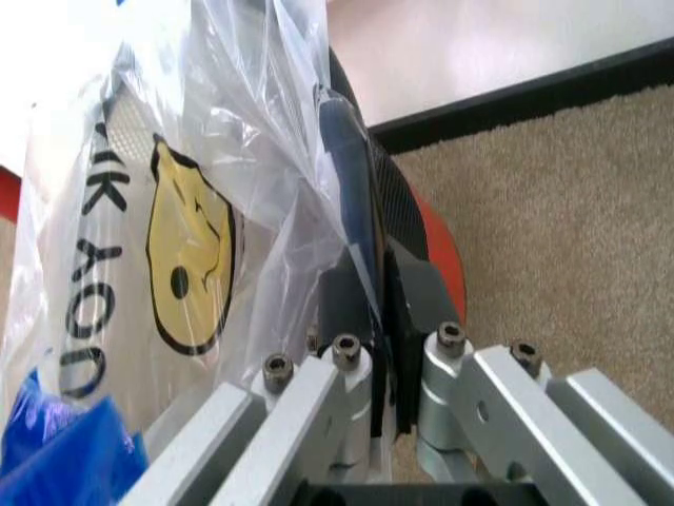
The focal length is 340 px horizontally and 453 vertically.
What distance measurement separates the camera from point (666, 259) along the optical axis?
1.114 ft

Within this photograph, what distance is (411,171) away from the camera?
1.676 ft

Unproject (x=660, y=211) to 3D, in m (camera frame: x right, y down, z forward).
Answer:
(0.345, -0.033, 0.356)

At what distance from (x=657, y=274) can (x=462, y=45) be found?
269 mm

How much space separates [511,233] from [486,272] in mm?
48

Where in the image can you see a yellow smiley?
[187,254]

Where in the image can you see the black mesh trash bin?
[398,216]

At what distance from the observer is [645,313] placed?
33.6 centimetres

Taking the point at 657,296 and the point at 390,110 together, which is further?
the point at 390,110

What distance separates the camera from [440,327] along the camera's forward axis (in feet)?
0.31

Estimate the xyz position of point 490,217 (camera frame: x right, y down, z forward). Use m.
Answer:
(0.202, -0.035, 0.440)

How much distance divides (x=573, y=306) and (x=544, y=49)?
218mm

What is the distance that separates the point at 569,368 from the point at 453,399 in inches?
13.66

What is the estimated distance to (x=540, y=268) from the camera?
0.40 m

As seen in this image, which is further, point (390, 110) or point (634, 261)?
point (390, 110)

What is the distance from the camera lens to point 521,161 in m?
0.44

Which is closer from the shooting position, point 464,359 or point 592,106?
point 464,359

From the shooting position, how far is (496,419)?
2.87 inches

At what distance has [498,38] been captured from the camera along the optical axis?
0.38 metres
